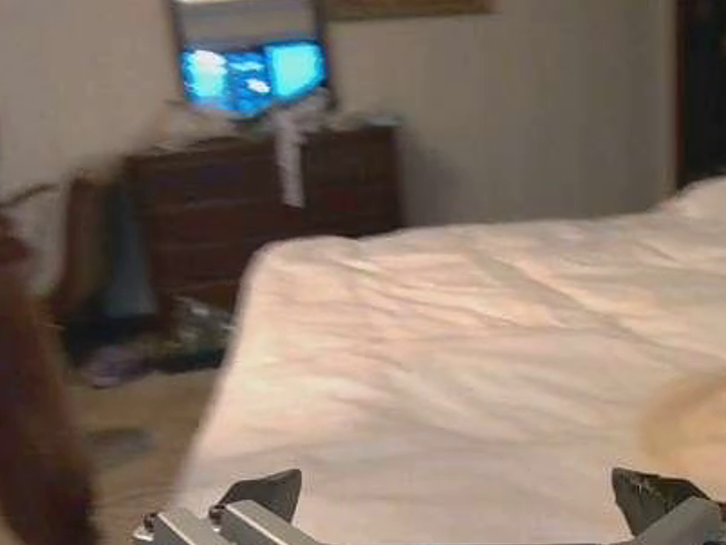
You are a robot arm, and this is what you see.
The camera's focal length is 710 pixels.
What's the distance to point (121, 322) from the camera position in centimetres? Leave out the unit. 372
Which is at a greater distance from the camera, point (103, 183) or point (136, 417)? point (103, 183)
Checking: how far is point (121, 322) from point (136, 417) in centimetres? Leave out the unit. 124
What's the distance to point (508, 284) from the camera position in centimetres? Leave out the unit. 116
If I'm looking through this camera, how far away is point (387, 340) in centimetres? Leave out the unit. 92
